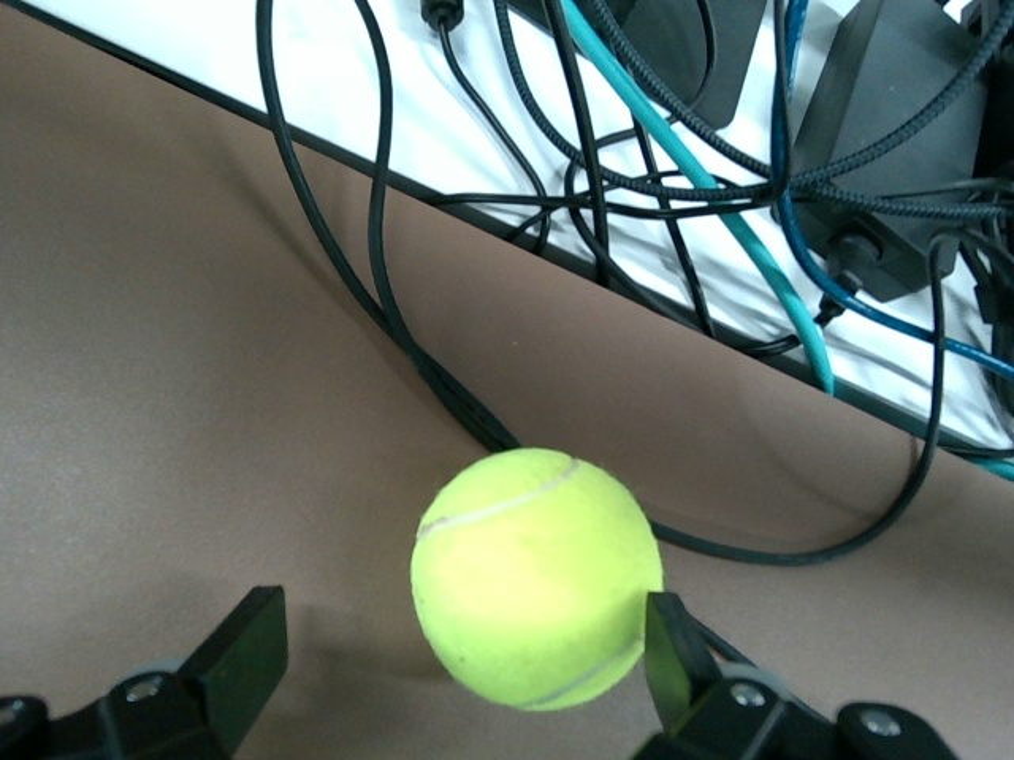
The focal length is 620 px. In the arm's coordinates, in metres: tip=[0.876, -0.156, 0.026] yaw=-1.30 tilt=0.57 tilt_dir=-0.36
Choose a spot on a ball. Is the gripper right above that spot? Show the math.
Ball: pixel (537, 578)
Spot straight below the gripper: (470, 605)
Offset right in the picture ≈ 0.008 m
Offset up in the picture ≈ 0.006 m
Picture right, in the arm's axes = (cos(yaw), sin(yaw)) = (cos(-1.30), sin(-1.30)) = (0.267, -0.964)
Picture up, in the arm's axes = (-sin(yaw), cos(yaw)) = (0.964, 0.267)
Move = offset right × picture right + offset up × picture up = 0.008 × (0.267, -0.964) + 0.006 × (0.964, 0.267) = (0.008, -0.006) m
Target = tip + move = (0.876, -0.156) + (0.008, -0.006) = (0.884, -0.162) m
Length of the move = √(0.008² + (-0.006)²) = 0.010 m
Lined up (within 0.02 m)? 0.010 < 0.02, so yes
